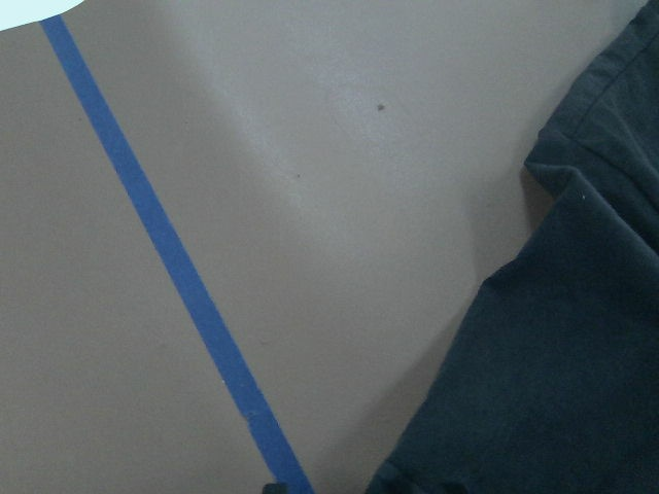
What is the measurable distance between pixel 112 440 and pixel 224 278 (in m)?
0.07

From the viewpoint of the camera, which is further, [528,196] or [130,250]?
[528,196]

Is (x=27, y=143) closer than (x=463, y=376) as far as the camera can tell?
No

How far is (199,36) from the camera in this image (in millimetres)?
240

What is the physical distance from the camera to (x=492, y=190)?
23.0cm

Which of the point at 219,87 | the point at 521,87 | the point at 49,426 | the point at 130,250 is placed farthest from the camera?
the point at 521,87

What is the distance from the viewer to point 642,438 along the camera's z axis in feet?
0.61

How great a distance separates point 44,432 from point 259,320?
0.08 meters

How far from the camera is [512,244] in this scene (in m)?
0.22

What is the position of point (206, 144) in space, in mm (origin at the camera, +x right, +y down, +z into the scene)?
(-56, -48, 217)

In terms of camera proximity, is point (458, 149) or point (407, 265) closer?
point (407, 265)

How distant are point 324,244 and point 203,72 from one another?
106mm

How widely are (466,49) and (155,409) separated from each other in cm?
23.6

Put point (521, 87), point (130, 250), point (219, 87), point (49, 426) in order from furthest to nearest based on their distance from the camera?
1. point (521, 87)
2. point (219, 87)
3. point (130, 250)
4. point (49, 426)

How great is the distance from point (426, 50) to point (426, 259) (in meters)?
0.12

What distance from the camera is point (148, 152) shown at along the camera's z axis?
0.691ft

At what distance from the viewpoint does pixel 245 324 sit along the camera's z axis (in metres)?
0.19

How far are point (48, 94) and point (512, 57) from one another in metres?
0.24

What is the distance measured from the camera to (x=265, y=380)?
0.591 feet

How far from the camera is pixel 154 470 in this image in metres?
0.16

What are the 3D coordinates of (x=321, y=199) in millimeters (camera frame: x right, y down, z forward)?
(-4, -23, 214)

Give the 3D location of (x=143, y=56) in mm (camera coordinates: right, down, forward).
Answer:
(-90, -93, 231)

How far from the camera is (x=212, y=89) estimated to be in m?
0.23
